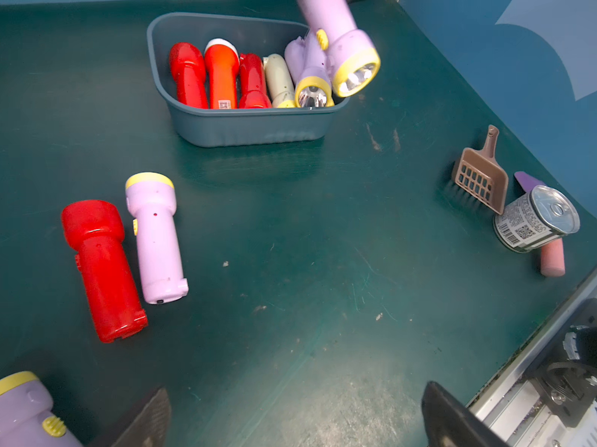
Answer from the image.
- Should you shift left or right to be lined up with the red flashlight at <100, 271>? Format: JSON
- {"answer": "left"}
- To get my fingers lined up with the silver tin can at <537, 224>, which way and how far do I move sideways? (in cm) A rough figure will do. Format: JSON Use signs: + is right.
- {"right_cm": 32}
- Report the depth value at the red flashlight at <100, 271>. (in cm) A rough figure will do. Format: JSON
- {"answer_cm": 21}
